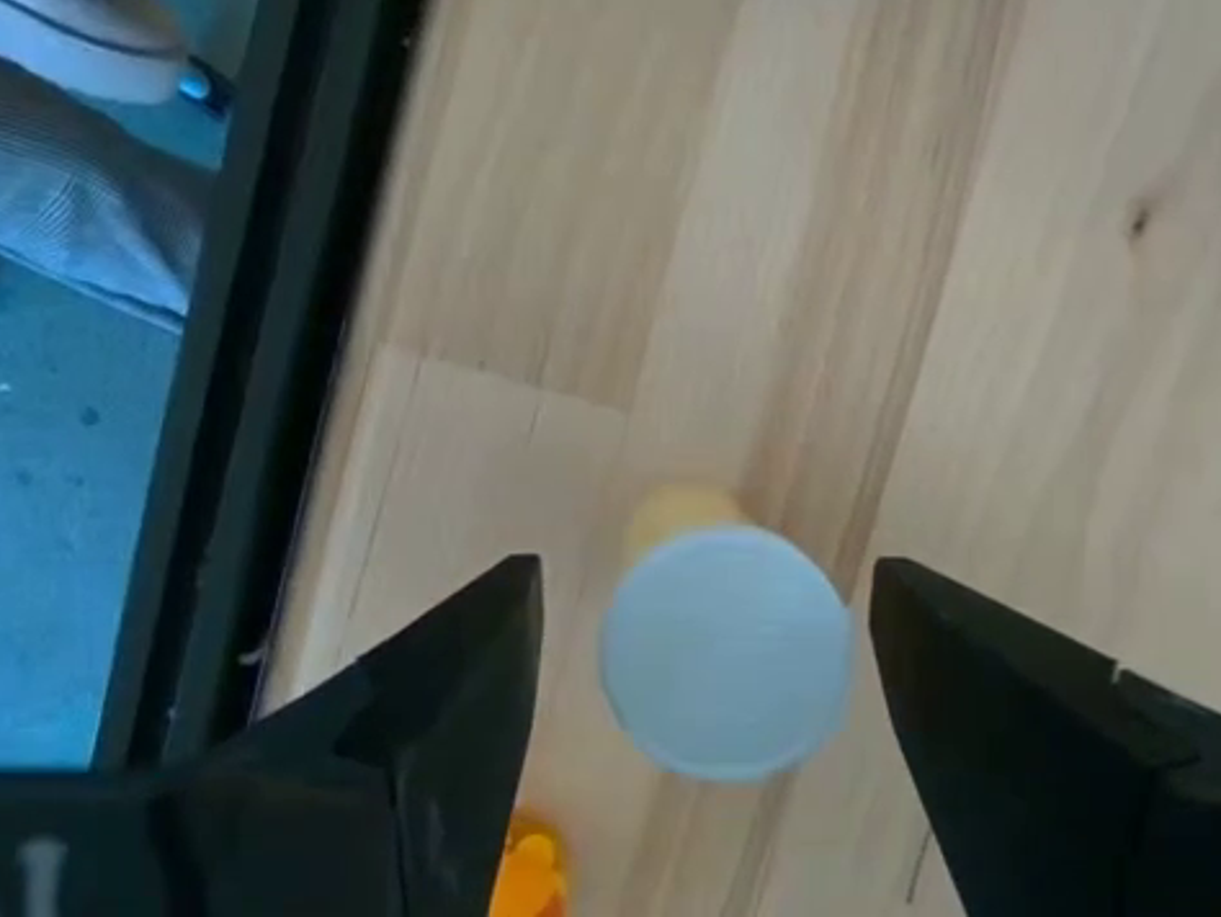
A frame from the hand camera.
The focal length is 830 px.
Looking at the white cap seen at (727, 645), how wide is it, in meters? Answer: 0.027 meters
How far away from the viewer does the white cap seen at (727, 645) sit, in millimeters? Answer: 90 millimeters
